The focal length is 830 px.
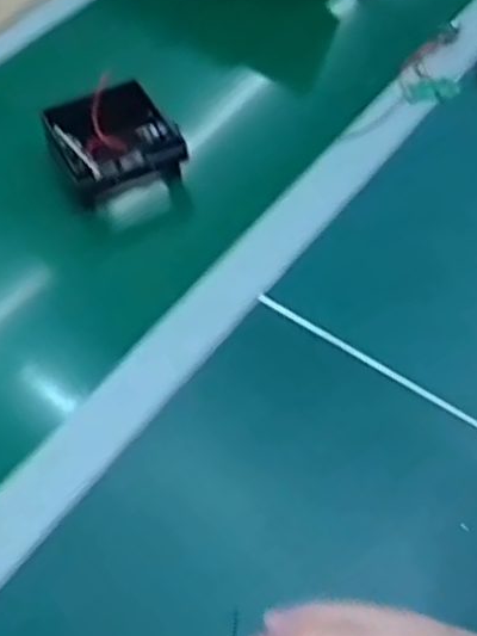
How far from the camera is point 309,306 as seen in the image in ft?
1.93

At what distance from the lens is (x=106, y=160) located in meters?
0.66

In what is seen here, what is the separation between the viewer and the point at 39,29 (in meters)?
0.72

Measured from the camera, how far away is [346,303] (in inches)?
23.56

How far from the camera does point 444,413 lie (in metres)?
0.54

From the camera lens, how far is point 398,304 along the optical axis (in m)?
0.60

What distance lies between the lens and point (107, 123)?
2.203 ft

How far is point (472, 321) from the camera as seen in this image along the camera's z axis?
59.5 centimetres
